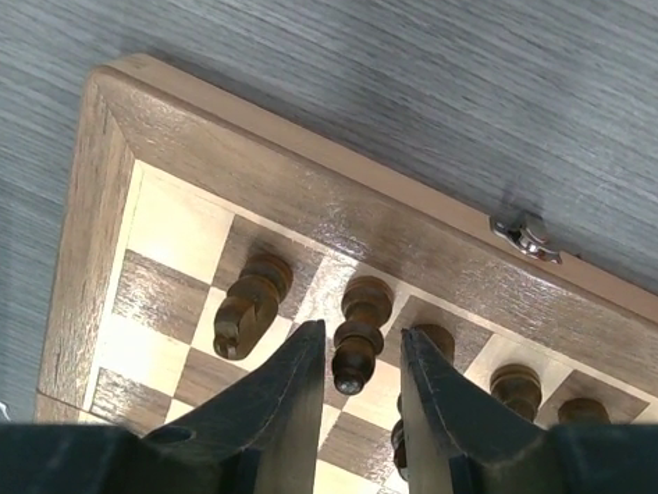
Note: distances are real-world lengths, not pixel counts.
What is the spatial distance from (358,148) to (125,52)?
0.081 m

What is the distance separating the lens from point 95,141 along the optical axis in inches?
6.73

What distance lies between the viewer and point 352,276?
17.5 centimetres

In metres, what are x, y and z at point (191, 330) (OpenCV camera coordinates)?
(-0.049, 0.030, 0.199)

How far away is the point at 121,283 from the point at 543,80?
154 millimetres

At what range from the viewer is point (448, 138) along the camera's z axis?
17.2cm

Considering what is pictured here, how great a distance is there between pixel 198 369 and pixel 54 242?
79 millimetres

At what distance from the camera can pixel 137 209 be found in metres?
0.179

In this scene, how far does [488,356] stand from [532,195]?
0.183 ft

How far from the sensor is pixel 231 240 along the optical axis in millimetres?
178

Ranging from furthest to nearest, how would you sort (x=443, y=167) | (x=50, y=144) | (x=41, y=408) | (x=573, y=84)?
(x=41, y=408) → (x=50, y=144) → (x=443, y=167) → (x=573, y=84)

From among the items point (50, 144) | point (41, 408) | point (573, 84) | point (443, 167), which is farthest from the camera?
point (41, 408)

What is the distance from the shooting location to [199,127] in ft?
0.531

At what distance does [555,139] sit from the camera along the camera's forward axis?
16.6cm

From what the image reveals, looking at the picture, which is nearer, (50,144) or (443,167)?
(443,167)

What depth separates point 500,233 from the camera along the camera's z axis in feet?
0.563

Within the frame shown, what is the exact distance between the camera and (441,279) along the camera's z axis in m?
0.169

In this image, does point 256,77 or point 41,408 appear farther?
point 41,408

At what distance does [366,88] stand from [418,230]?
4.7 cm

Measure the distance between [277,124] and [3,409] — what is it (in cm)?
22.3

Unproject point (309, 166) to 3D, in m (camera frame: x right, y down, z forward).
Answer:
(-0.005, -0.023, 0.161)

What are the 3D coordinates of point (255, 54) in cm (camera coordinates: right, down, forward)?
(-2.3, -5.9, 17.3)
